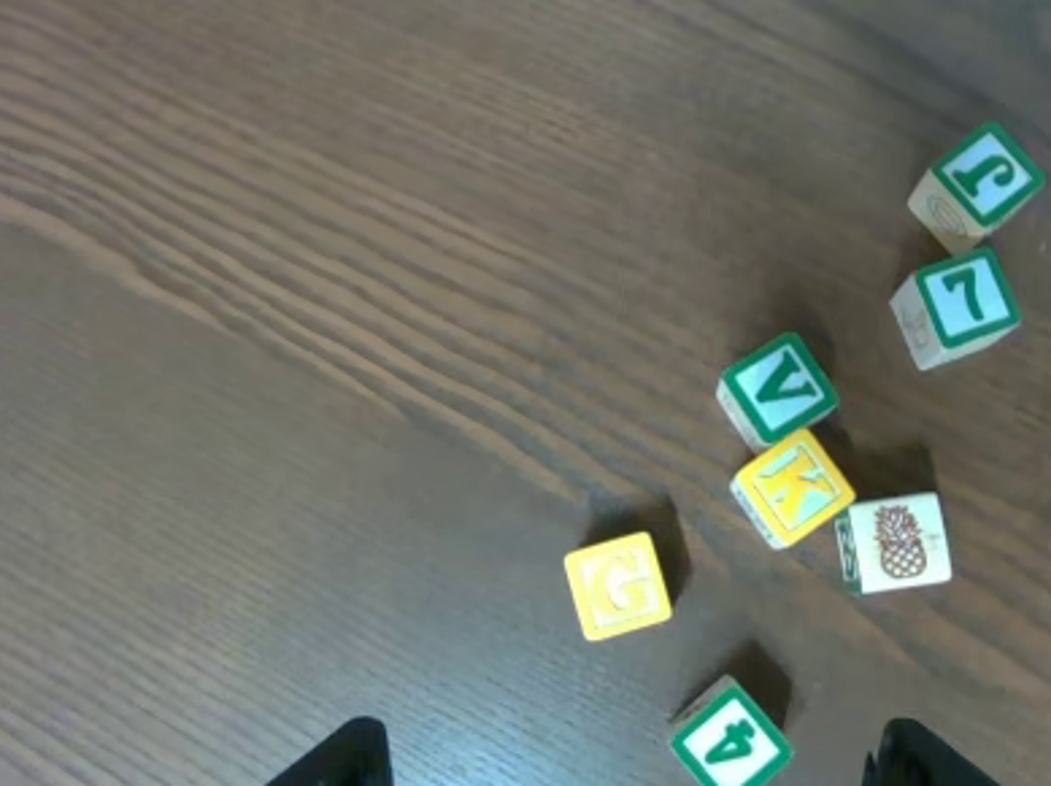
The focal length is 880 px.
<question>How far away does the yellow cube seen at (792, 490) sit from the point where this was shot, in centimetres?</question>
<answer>around 29.4 centimetres</answer>
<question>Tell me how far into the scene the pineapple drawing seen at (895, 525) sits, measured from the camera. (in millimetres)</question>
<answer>around 291 millimetres</answer>
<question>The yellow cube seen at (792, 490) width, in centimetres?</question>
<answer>around 3.2 centimetres</answer>
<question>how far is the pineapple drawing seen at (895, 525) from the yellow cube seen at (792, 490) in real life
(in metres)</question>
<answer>around 0.036 metres</answer>
